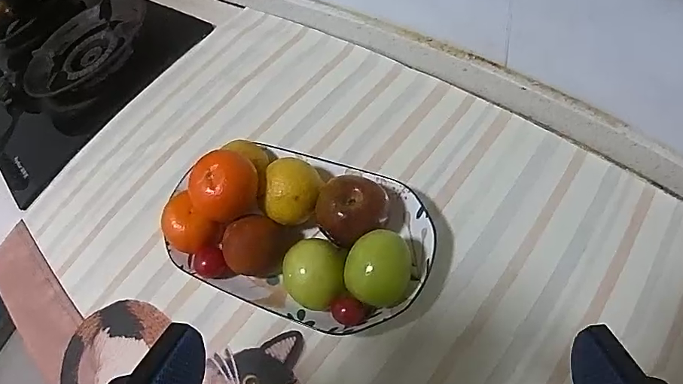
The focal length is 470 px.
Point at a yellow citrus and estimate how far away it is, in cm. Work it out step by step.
Location: (292, 189)
Edge pixels: (278, 222), (301, 159)
Apparent size = √((301 - 278)² + (222 - 159)²) = 67 px
Real size ≈ 6.1 cm
Distance from the camera = focal length × real size / apparent size = 470 × 6.1 / 67 = 42.8 cm
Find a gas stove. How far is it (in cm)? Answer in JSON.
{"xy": [81, 78], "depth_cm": 58.0}
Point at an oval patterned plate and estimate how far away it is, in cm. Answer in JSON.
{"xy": [433, 217], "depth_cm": 45.0}
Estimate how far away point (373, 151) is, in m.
0.50
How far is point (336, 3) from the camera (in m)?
0.57
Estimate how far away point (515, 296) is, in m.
0.40
